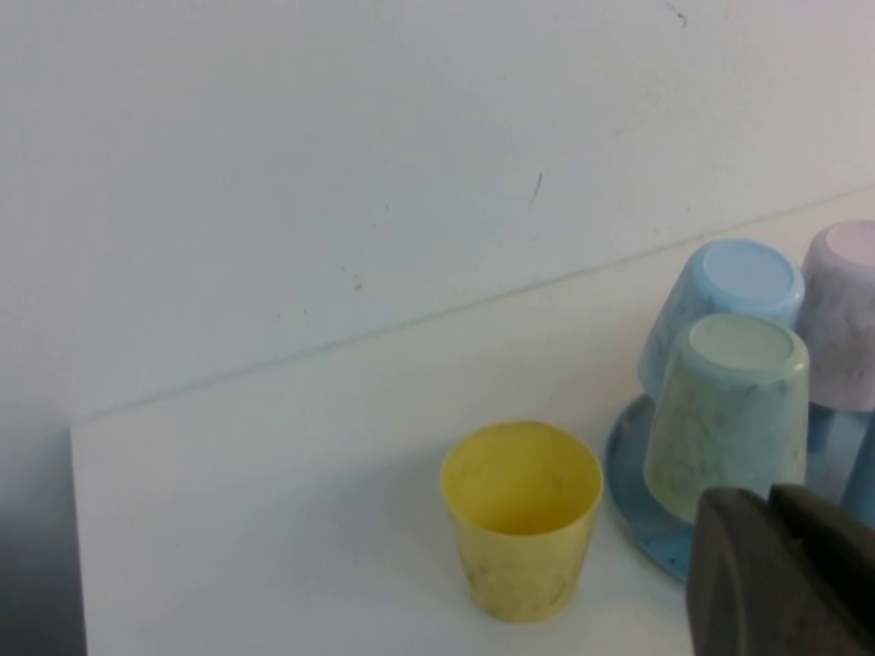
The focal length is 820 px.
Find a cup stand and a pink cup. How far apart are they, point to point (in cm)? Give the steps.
Cup stand: pixel (658, 532), depth ≈ 47.3 cm
Pink cup: pixel (837, 315), depth ≈ 43.9 cm
Offset across the image ≈ 14.9 cm
Depth offset = 47.3 - 43.9 = 3.4 cm
Total distance = √(offset across the image² + depth offset²) = √(14.9² + 3.4²) = 15.3 cm
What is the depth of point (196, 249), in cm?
54.5
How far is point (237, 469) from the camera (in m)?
0.546
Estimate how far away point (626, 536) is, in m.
0.480
